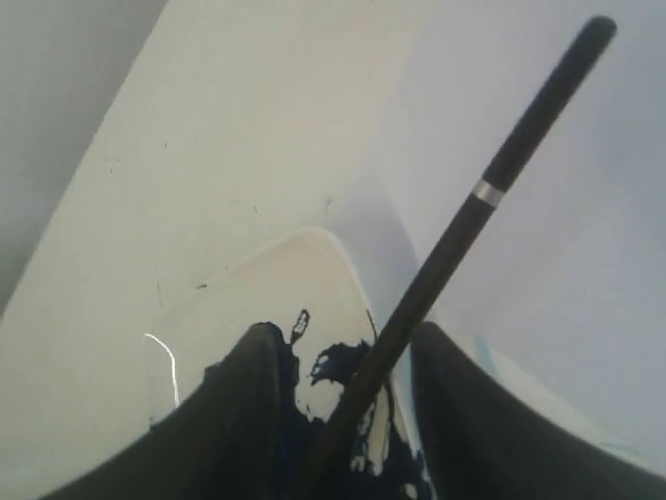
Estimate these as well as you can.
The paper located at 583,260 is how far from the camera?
I'd say 17.9cm.
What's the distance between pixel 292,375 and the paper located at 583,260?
It's about 16.2cm.
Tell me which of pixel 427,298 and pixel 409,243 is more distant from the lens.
pixel 409,243
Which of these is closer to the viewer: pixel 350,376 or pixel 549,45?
Pixel 549,45 is closer to the camera.
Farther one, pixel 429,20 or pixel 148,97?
I think pixel 148,97.
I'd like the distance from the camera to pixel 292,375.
Roughly 27.9cm from the viewpoint.
